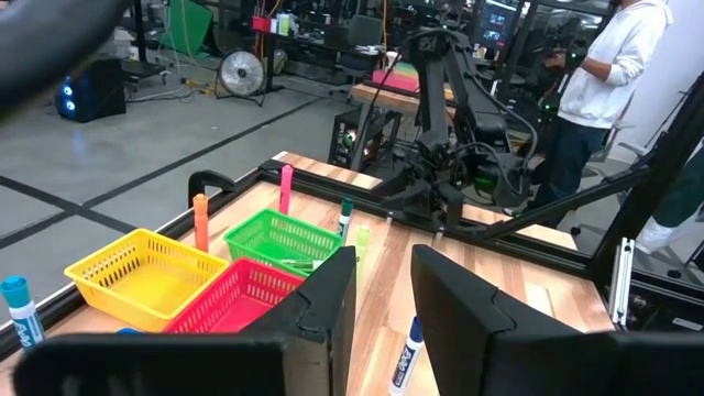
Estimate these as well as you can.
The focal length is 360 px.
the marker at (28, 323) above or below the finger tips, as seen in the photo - Below.
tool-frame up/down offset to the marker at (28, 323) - 6.5 in down.
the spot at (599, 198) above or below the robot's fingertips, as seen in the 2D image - Above.
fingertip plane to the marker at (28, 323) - 6.8 in.
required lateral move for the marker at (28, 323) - Left.
